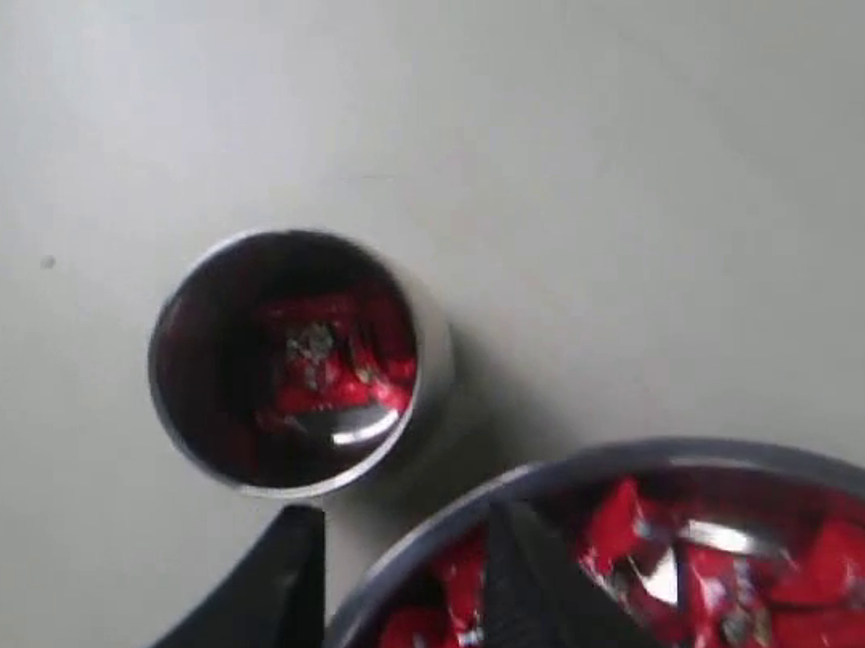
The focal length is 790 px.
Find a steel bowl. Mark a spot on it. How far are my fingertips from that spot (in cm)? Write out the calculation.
Where the fingertips would meet: at (406, 560), depth ~ 12.0 cm
Steel bowl: at (211, 368), depth ~ 20.6 cm
Ahead = object depth - fingertip depth = 20.6 - 12.0 = 8.6 cm
Right of the fingertips ~ -5.1 cm
Down from the fingertips ~ -2.7 cm
Total distance = sqrt(ahead**2 + right**2 + down**2) = sqrt(8.6**2 + (-5.1)**2 + (-2.7)**2) = 10.4 cm
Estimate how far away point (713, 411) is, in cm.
24.3
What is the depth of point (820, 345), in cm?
23.9
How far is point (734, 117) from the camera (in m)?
0.246
